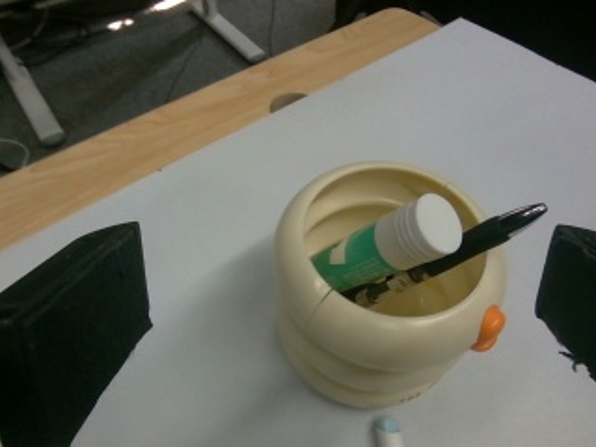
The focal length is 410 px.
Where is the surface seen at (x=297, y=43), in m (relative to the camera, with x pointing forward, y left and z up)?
(1.606, 0.004, 0.715)

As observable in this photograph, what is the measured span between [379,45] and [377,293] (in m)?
0.380

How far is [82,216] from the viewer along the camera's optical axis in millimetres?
300

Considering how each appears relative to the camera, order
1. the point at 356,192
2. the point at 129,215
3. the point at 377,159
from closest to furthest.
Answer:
the point at 356,192, the point at 129,215, the point at 377,159

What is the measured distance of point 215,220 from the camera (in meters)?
0.299

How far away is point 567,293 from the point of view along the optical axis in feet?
0.254

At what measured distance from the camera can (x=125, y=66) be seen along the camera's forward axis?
58.94 inches

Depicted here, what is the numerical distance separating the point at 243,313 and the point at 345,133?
18.8cm

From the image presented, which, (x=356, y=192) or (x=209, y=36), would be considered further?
(x=209, y=36)

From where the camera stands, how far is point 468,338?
15.3cm

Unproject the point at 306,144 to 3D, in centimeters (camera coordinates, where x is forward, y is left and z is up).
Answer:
(34.9, -0.7, 6.8)

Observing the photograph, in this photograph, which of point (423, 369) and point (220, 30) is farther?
point (220, 30)

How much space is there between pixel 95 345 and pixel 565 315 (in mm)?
89

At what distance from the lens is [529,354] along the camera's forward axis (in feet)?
0.791

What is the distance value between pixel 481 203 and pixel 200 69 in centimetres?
139.3

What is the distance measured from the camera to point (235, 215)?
0.991ft

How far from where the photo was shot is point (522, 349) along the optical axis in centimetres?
24.3

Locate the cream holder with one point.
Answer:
(388, 308)
